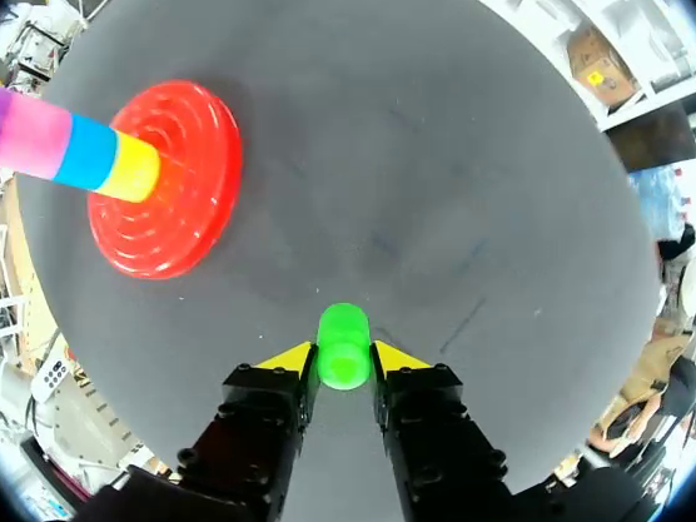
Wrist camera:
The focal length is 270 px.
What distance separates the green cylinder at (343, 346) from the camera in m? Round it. 0.10 meters
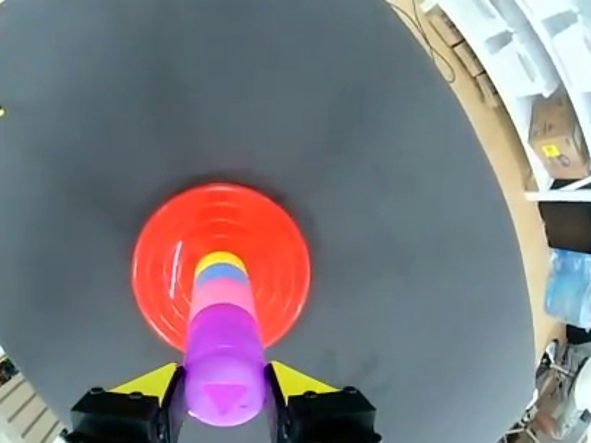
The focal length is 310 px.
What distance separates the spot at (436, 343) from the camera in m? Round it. 0.36 meters
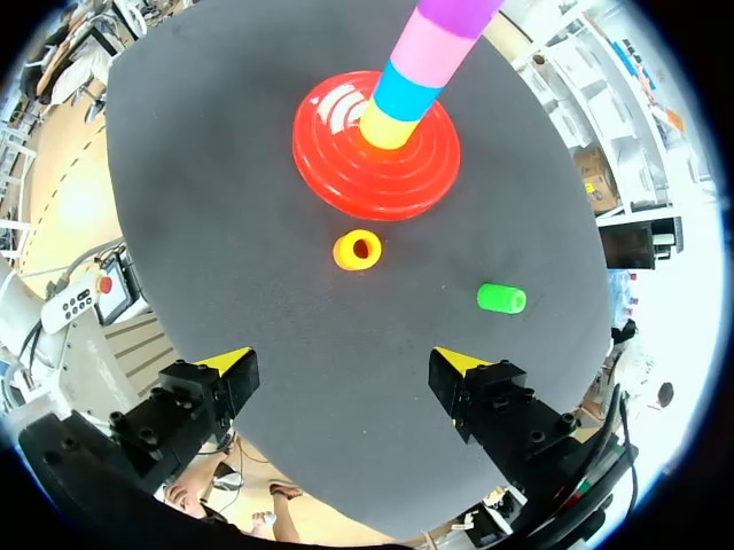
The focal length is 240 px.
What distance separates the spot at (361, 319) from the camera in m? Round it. 0.22 meters
